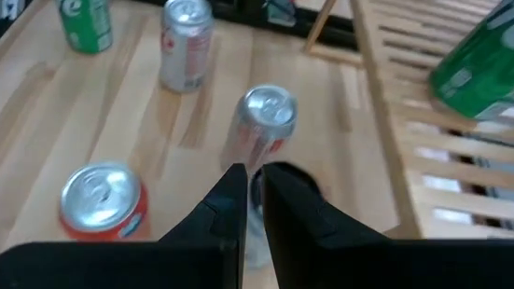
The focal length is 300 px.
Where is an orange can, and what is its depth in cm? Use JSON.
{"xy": [104, 206], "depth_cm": 21.6}
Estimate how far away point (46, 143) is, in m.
0.360
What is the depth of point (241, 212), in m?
0.073
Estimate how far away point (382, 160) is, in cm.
44.4
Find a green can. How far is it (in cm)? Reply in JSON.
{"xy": [480, 78], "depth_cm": 24.9}
